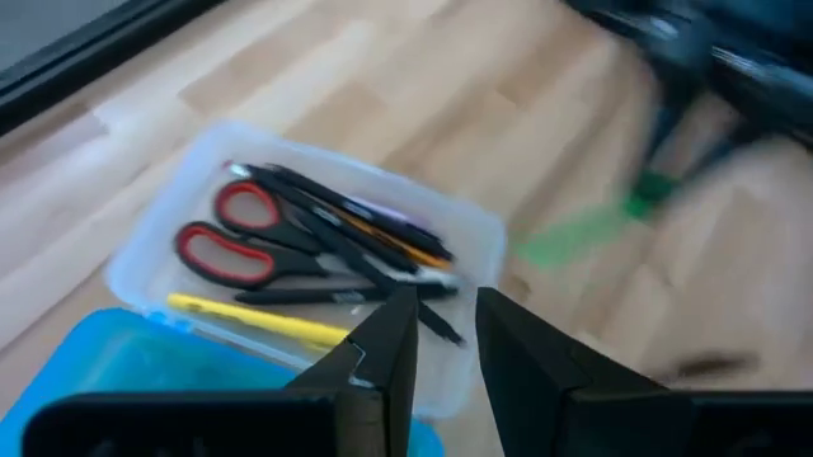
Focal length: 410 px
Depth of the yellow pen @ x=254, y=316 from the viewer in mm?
It's 251 mm away.
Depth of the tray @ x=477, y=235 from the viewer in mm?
It's 307 mm away.
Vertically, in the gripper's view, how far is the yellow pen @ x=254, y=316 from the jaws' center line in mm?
Just 79 mm down.
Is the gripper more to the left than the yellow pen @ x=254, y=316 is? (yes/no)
No
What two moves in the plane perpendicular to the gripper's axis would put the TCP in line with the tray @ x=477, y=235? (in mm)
You'd move 39 mm right and 51 mm down.
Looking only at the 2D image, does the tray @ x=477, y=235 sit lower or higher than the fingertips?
In the 2D image, the tray @ x=477, y=235 appears higher than the fingertips.
